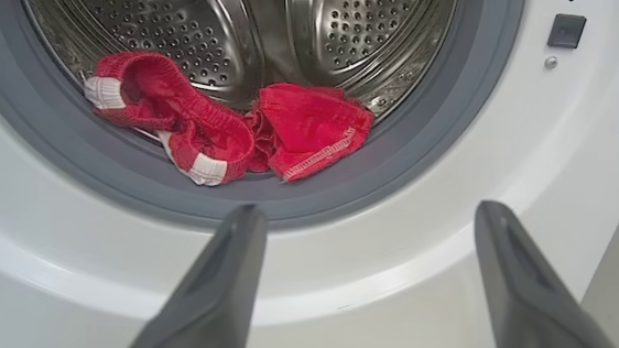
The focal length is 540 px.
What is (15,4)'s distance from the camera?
0.327 meters

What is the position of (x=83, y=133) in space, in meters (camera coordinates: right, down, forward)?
(-0.143, -0.026, 0.358)

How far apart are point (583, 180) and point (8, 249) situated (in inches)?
15.98

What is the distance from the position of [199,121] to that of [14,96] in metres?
0.130

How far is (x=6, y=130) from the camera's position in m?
0.342

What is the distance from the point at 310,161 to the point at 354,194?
47 mm

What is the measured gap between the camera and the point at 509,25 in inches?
12.88

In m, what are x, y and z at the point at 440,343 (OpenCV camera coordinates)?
(0.117, 0.150, 0.479)

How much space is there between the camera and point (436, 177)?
397 millimetres

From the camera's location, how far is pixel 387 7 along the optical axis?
0.664 meters

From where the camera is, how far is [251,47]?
67.1 cm

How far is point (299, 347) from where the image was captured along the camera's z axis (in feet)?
1.500

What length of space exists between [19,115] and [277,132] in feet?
0.569

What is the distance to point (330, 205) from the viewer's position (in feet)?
1.310

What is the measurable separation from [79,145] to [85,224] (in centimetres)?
6.1

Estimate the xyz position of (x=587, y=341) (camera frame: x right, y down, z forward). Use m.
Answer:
(0.036, 0.022, 0.067)

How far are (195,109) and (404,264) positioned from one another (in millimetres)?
205

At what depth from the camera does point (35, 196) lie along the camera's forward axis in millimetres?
368
